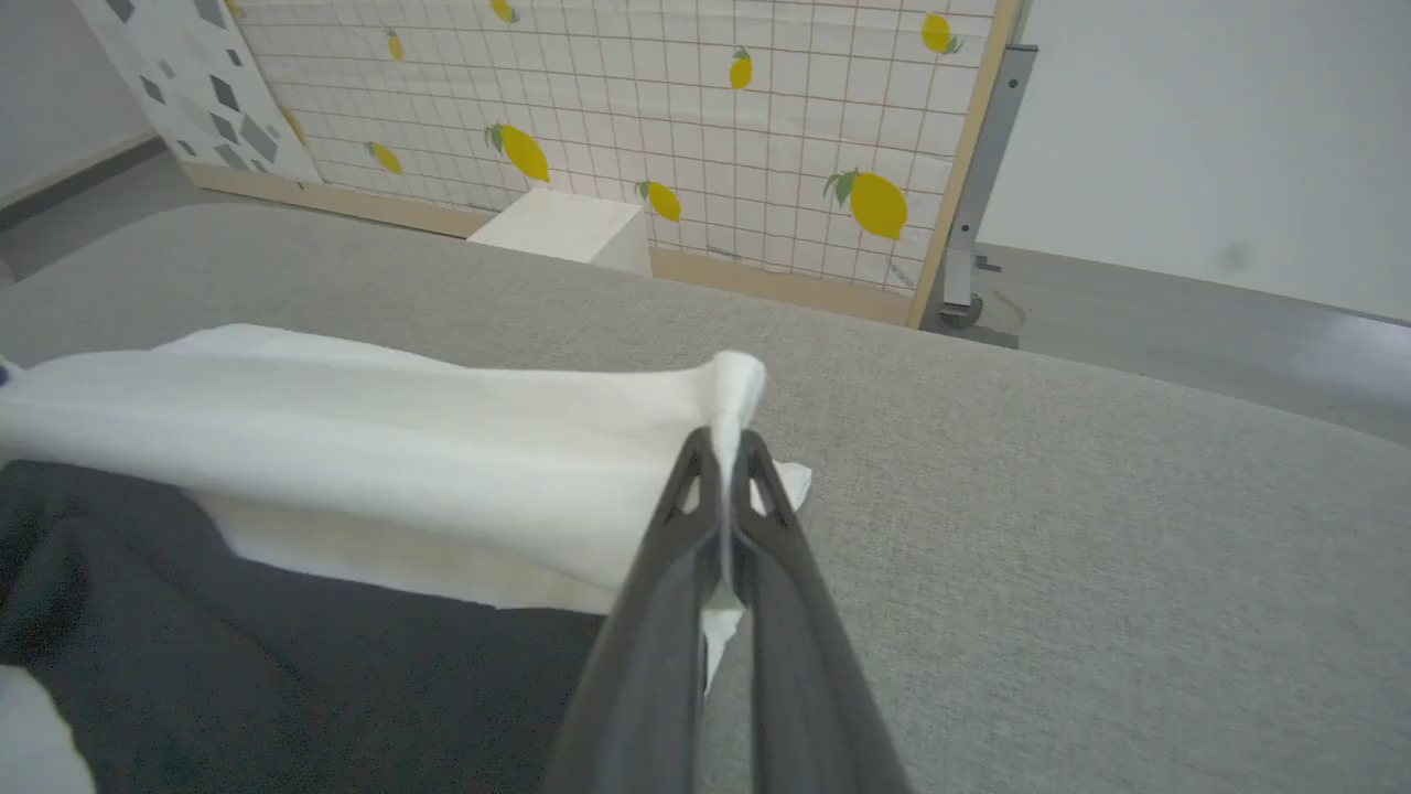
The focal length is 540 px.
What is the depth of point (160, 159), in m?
1.492
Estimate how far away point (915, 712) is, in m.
0.177
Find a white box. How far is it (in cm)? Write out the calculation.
Location: (556, 224)
Edges: (499, 214), (646, 241)
Size in pixels = sqrt((646 - 499)^2 + (241 - 214)^2) = 149 px
Physical size ≈ 24.8 cm
Depth = focal length * physical size / size in pixels = 540 * 24.8 / 149 = 89.9 cm
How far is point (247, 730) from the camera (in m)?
0.171
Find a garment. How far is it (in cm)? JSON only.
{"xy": [243, 676], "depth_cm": 18.1}
